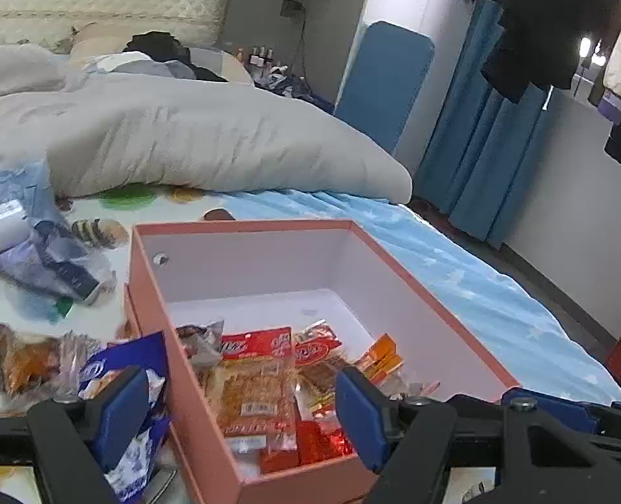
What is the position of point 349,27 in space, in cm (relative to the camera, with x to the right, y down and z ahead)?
(19.0, -96.2, 192.7)

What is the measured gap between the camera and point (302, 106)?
1150 mm

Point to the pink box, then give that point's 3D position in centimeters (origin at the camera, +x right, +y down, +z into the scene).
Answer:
[308,483], at (0.2, 16.4, 31.6)

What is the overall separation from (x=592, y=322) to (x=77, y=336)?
91.97 inches

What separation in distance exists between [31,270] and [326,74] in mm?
1818

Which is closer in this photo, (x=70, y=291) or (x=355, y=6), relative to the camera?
(x=70, y=291)

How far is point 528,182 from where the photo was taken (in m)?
2.27

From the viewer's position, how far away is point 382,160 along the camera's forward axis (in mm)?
1085

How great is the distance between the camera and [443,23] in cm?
213.5

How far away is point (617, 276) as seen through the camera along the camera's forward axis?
1982 mm

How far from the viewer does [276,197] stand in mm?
941

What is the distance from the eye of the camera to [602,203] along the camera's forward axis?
2.01 metres

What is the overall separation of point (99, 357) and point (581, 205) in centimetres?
230.0

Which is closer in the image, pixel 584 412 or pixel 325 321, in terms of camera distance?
pixel 584 412

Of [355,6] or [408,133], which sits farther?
[408,133]

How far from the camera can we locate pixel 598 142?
1.97 meters

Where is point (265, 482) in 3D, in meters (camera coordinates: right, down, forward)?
(-0.026, 0.149, 0.289)

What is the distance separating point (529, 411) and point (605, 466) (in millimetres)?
28
